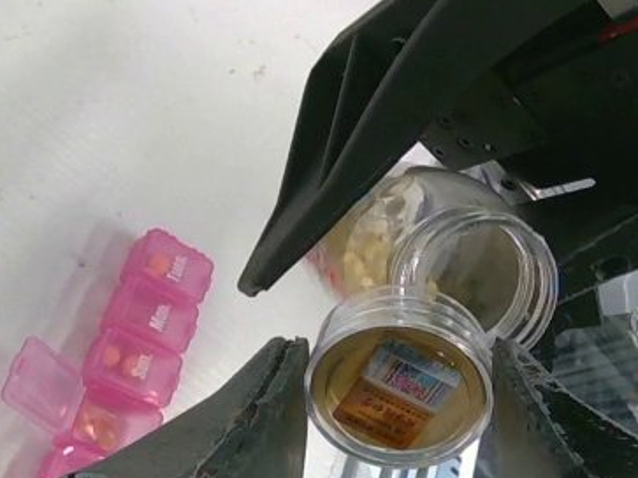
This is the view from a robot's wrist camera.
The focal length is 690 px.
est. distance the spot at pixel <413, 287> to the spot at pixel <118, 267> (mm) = 245
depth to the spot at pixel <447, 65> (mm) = 162
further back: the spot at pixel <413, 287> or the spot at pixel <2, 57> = spot at pixel <2, 57>
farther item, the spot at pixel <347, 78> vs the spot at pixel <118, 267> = spot at pixel <118, 267>
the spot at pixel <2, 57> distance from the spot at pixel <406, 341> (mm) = 301
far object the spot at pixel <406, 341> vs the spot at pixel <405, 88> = spot at pixel <405, 88>
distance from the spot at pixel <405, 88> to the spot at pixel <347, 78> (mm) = 33
